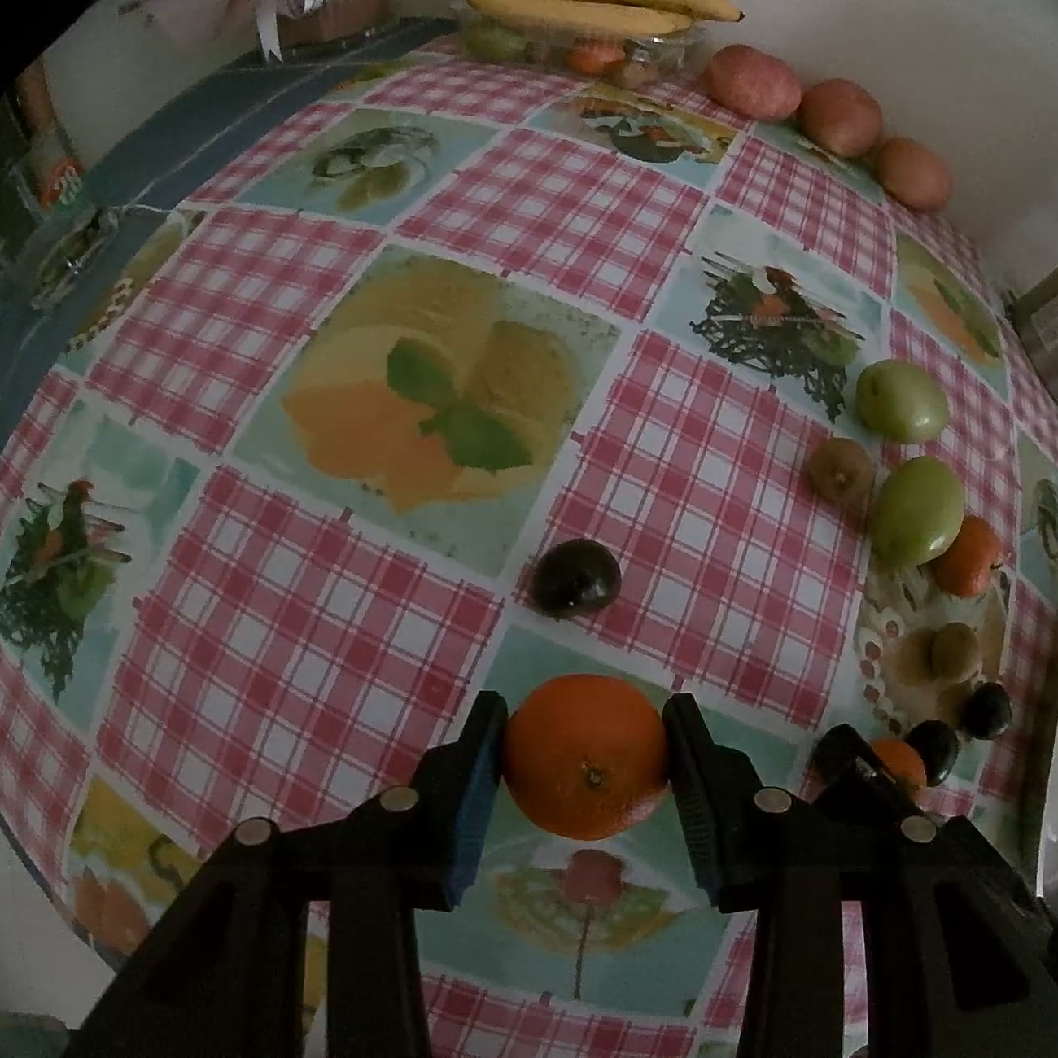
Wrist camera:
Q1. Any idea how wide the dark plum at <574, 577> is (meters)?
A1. 0.029 meters.

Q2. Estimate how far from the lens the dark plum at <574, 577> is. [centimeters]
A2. 14.3 centimeters.

